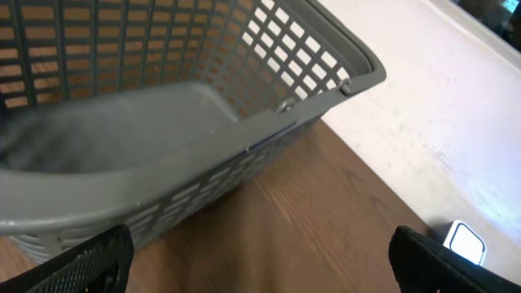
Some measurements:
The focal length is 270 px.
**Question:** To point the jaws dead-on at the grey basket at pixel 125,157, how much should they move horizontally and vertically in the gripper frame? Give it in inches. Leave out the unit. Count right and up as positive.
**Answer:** -7.6, -4.1

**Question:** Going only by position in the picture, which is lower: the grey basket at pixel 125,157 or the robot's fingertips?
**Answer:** the robot's fingertips

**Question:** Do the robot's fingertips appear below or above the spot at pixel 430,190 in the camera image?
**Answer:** below

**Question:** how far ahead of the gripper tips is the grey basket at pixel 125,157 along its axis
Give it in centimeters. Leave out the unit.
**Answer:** 25.5

